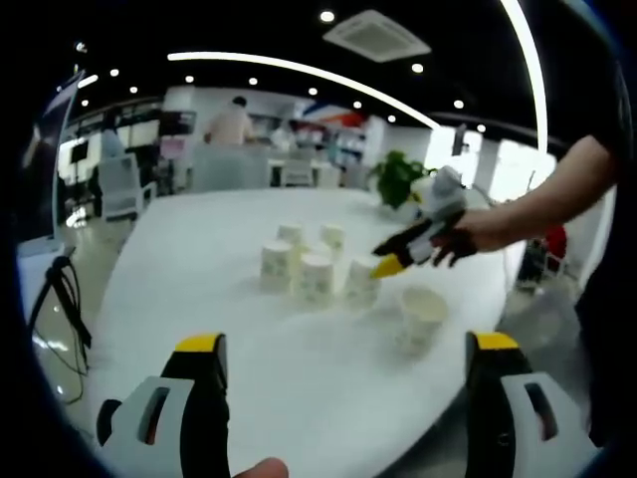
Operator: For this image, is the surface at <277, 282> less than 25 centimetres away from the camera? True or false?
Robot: False.
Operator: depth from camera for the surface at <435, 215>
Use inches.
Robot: Roughly 11.4 inches.
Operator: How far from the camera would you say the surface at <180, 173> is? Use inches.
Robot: Approximately 111.2 inches.
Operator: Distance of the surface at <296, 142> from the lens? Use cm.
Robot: I'd say 484.2 centimetres.
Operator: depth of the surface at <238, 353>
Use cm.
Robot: Around 23.0 centimetres.
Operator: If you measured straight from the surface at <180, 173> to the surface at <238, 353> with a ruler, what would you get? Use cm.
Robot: 402.0 centimetres or so.
